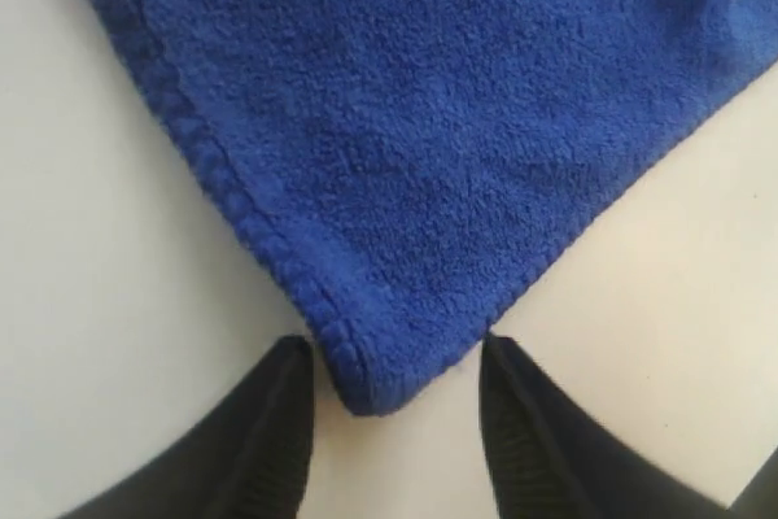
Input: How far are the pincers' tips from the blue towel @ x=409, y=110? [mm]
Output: 53 millimetres.
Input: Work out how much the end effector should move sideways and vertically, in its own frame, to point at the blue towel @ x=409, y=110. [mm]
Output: 3 millimetres to the right, 46 millimetres up.
